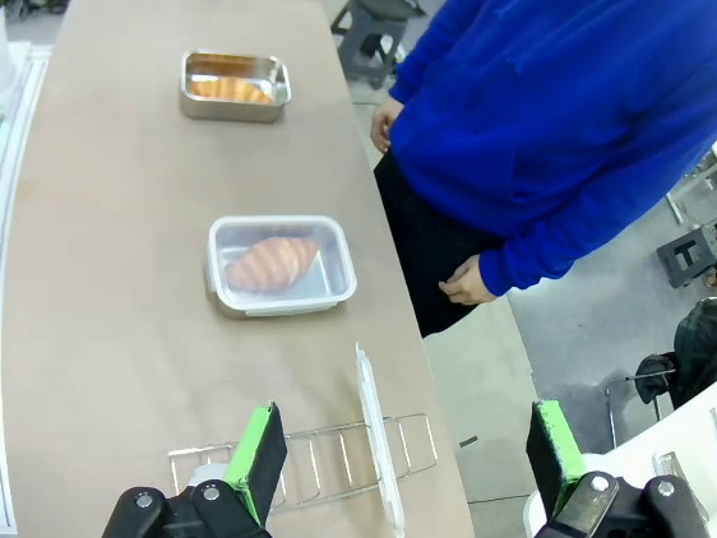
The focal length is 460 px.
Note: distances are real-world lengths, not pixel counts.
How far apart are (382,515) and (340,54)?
7.173ft

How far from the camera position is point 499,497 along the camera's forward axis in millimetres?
1567

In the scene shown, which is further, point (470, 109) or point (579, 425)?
point (579, 425)

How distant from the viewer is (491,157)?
0.616m

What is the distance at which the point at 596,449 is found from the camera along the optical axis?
1876 mm

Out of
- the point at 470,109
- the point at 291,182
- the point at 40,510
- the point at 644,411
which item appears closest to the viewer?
the point at 40,510

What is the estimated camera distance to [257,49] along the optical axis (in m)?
0.858

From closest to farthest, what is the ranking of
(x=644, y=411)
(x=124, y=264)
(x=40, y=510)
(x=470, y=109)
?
1. (x=40, y=510)
2. (x=124, y=264)
3. (x=470, y=109)
4. (x=644, y=411)

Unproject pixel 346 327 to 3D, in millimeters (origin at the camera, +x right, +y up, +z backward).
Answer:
(-18, -83, -658)

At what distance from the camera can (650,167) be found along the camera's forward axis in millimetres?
495

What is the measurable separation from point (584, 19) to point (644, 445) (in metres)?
0.826

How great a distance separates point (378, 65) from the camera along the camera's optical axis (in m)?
2.406

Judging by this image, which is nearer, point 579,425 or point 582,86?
point 582,86

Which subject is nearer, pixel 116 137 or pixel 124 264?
pixel 124 264

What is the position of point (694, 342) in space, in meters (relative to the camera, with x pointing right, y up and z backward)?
(1.386, -0.305, -1.543)

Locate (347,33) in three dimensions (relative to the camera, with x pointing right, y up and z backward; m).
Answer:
(-0.062, 1.188, -2.134)

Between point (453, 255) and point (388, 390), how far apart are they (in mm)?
289

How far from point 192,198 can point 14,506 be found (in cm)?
49.3

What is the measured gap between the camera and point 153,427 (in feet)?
1.624

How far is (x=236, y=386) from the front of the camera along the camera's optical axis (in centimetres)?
55.9

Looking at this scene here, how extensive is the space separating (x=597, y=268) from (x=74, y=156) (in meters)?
2.655

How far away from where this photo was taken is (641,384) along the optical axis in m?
1.892

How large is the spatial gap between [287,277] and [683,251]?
3.390 m
